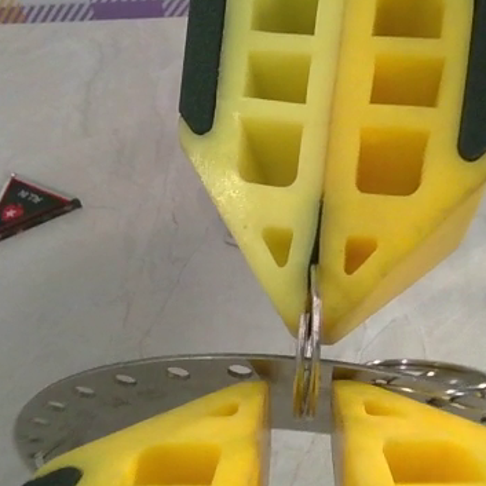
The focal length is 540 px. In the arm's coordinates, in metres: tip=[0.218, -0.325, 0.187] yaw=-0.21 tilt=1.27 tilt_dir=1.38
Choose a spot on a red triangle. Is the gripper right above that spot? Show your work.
Red triangle: at (26, 208)
Where the gripper would land: (301, 411)
Offset right in the picture ~ -0.196 m
Offset up in the picture ~ 0.228 m
Picture right, in the arm's axes = (cos(yaw), sin(yaw)) = (cos(-0.21), sin(-0.21)) = (0.978, -0.208)
Picture up, in the arm's axes = (-sin(yaw), cos(yaw)) = (0.208, 0.978)
Move = offset right * picture right + offset up * picture up = -0.196 * (0.978, -0.208) + 0.228 * (0.208, 0.978) = (-0.144, 0.264) m
New position = tip + move = (0.218, -0.325) + (-0.144, 0.264) = (0.074, -0.061) m
Distance to move = sqrt((-0.144)**2 + 0.264**2) = 0.301 m
Lined up (within 0.02 m)? 0.301 >= 0.02, so no
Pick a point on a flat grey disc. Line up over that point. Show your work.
Flat grey disc: at (125, 387)
Where the gripper would land: (301, 411)
Offset right in the picture ~ -0.033 m
Offset up in the picture ~ 0.008 m
Picture right, in the arm's axes = (cos(yaw), sin(yaw)) = (cos(-0.21), sin(-0.21)) = (0.978, -0.208)
Picture up, in the arm's axes = (-sin(yaw), cos(yaw)) = (0.208, 0.978)
Move = offset right * picture right + offset up * picture up = -0.033 * (0.978, -0.208) + 0.008 * (0.208, 0.978) = (-0.031, 0.015) m
New position = tip + move = (0.218, -0.325) + (-0.031, 0.015) = (0.187, -0.310) m
Distance to move = sqrt((-0.031)**2 + 0.015**2) = 0.034 m
Lined up already (within 0.02 m)? 0.034 >= 0.02, so no
